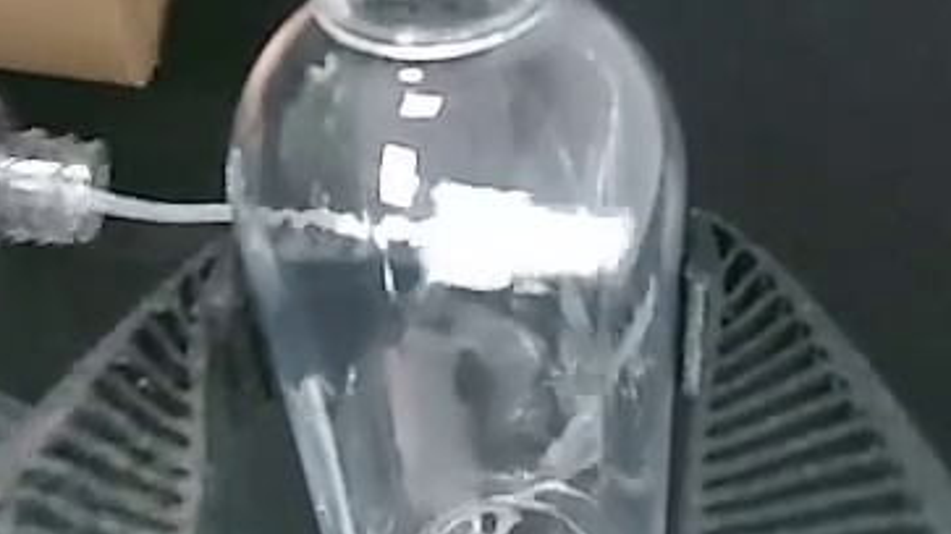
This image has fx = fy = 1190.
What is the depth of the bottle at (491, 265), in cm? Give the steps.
Actual size ~ 4.4 cm
Edges: (262, 328), (682, 214)
Apparent size = sqrt((682 - 262)**2 + (328 - 214)**2) = 435 px
Depth = focal length * actual size / apparent size = 1190 * 4.4 / 435 = 12.0 cm
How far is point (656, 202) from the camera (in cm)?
11.7
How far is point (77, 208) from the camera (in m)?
0.216
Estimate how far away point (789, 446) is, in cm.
9.9
